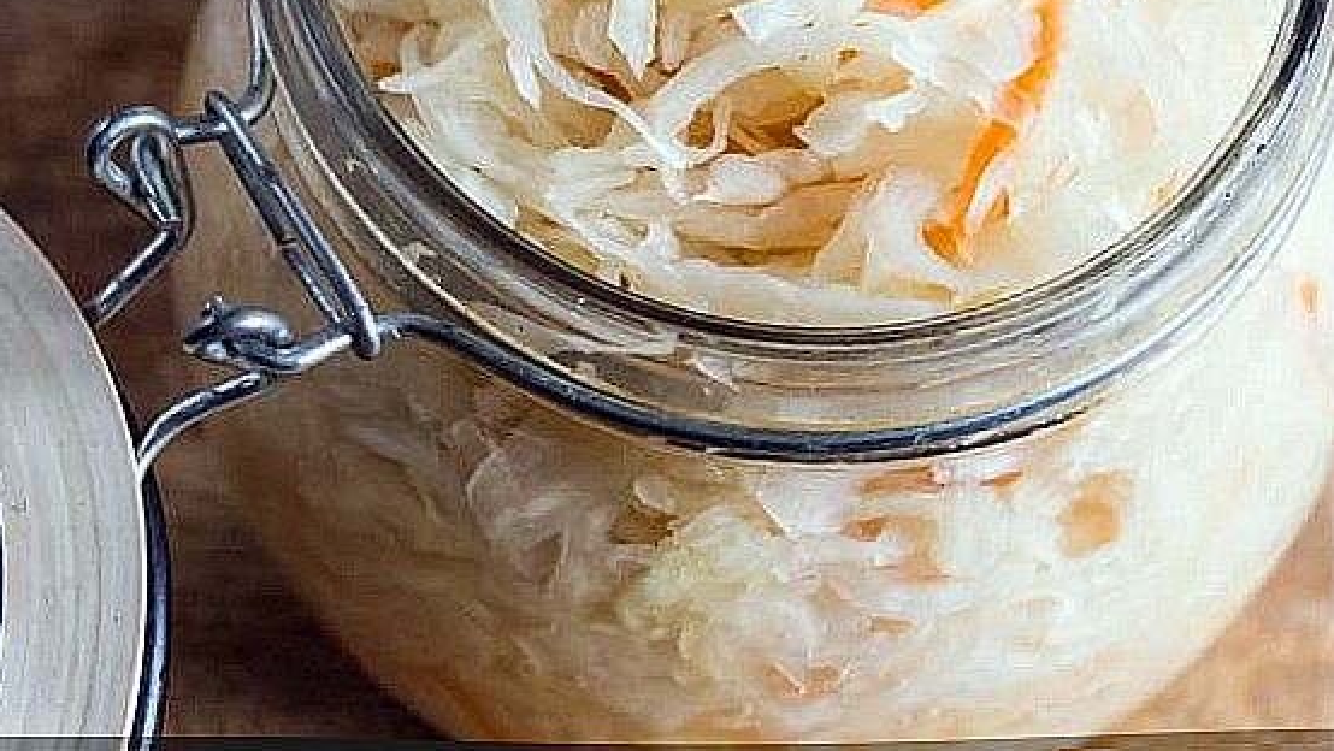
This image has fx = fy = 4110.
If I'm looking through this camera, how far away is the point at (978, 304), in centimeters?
Roughly 34.8 centimeters

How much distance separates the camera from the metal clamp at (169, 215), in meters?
Roughly 0.362 meters

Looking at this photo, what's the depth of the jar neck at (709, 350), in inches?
Roughly 13.4 inches

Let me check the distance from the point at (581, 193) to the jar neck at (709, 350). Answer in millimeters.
Roughly 19 millimeters

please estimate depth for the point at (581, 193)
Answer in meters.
Roughly 0.348 meters

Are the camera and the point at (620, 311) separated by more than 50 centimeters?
No

